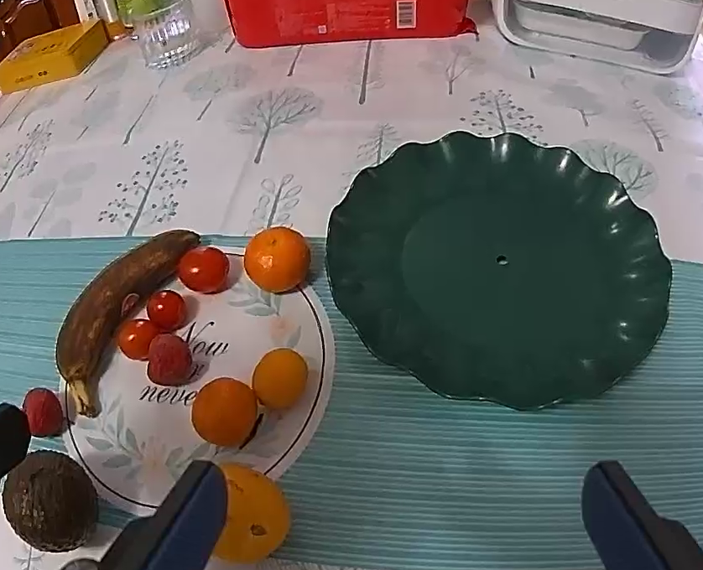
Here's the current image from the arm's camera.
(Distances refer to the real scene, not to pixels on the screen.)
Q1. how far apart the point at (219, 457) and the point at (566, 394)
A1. 8.1 inches.

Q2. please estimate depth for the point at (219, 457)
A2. 11.4 inches.

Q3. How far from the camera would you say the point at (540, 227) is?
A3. 14.2 inches.

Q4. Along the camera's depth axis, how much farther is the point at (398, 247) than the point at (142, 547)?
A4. 10.9 inches.

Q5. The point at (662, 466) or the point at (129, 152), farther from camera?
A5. The point at (129, 152).

